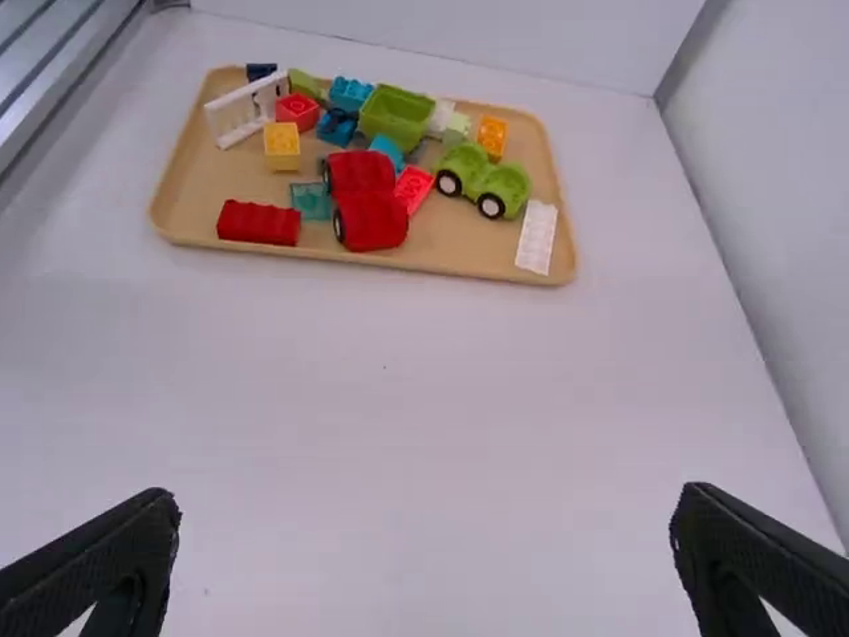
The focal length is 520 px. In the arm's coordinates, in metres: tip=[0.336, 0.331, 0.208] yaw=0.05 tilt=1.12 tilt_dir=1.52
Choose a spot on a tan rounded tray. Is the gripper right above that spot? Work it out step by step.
Tan rounded tray: pixel (438, 270)
Where the gripper would land: below the picture
Offset right in the picture ≈ 0.053 m
Offset up in the picture ≈ 0.286 m
Picture right, in the arm's axes = (cos(yaw), sin(yaw)) = (cos(0.05), sin(0.05)) = (0.999, 0.050)
Picture up, in the arm's axes = (-sin(yaw), cos(yaw)) = (-0.050, 0.999)
Move = offset right × picture right + offset up × picture up = 0.053 × (0.999, 0.050) + 0.286 × (-0.050, 0.999) = (0.039, 0.288) m
New position = tip + move = (0.336, 0.331) + (0.039, 0.288) = (0.375, 0.619) m
Length of the move = √(0.039² + 0.288²) = 0.291 m
Lined up (within 0.02 m)? 0.291 ≥ 0.02, so no
